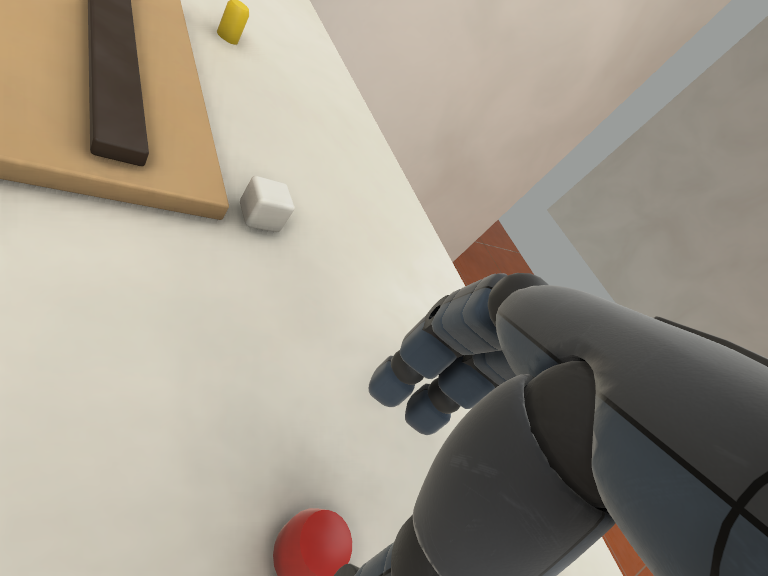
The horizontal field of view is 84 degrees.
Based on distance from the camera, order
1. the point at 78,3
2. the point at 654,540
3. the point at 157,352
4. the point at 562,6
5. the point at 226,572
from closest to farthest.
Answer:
the point at 654,540 → the point at 226,572 → the point at 157,352 → the point at 78,3 → the point at 562,6

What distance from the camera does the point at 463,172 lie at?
135.6cm

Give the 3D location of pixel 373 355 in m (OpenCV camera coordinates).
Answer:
(-0.006, 0.041, 0.258)

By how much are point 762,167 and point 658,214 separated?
62.1cm

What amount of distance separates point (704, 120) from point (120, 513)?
388.8 centimetres

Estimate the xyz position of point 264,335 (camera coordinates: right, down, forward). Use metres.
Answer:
(-0.061, 0.024, 0.220)

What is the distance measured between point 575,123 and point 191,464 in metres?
1.490

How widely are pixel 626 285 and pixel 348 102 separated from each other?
3.388 metres

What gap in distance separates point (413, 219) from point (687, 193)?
3.437m

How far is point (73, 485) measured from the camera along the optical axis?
13.9 cm

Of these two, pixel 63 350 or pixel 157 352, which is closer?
pixel 63 350

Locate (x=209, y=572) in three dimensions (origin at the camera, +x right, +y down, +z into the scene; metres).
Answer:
(-0.060, 0.097, 0.146)

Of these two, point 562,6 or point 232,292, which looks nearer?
point 232,292

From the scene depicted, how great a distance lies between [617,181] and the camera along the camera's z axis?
339.1 centimetres

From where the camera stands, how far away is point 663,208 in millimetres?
3136

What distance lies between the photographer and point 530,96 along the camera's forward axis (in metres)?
1.190

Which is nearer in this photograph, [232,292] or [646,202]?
[232,292]

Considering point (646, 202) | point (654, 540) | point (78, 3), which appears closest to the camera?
point (654, 540)

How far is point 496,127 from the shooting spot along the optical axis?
4.077 ft

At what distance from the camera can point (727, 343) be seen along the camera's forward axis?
66mm

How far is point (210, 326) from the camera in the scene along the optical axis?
0.204 metres

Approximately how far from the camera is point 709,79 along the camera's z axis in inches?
117.71

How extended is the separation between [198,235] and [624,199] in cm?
374.5
